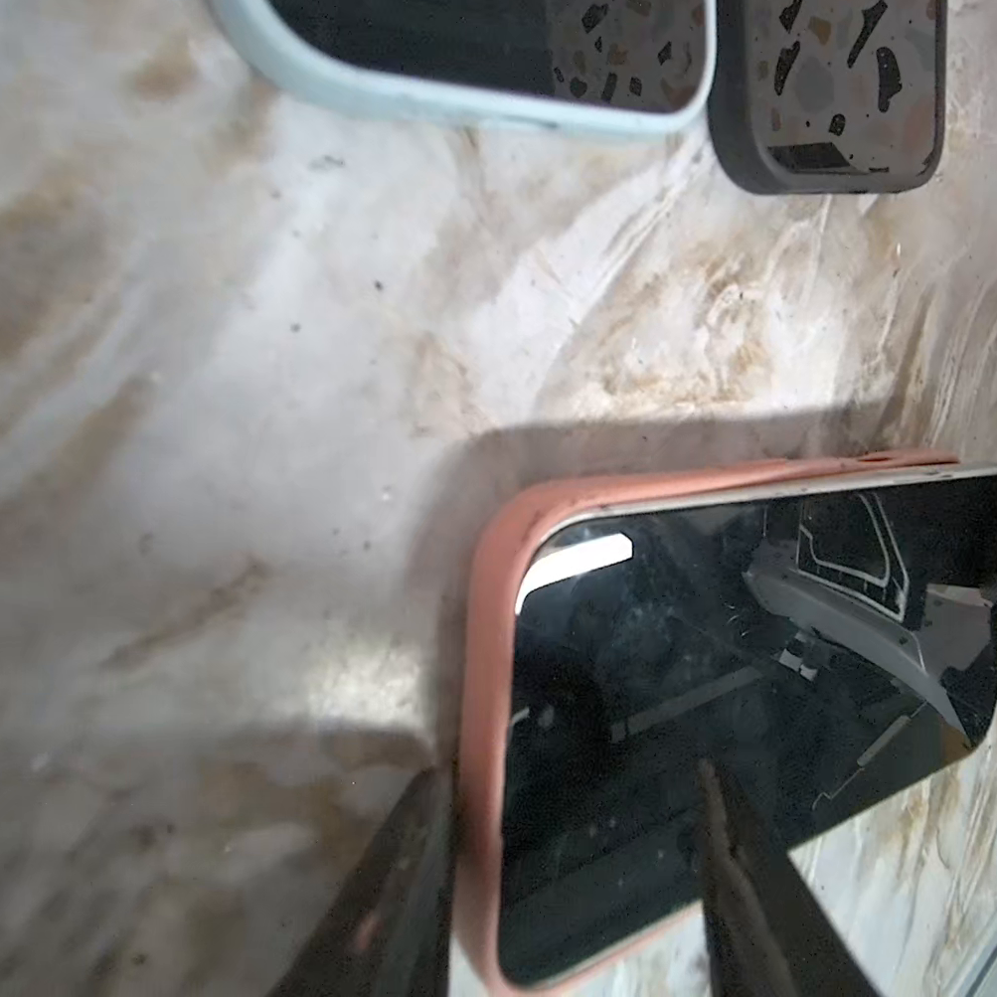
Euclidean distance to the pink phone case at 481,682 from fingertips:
2.2 cm
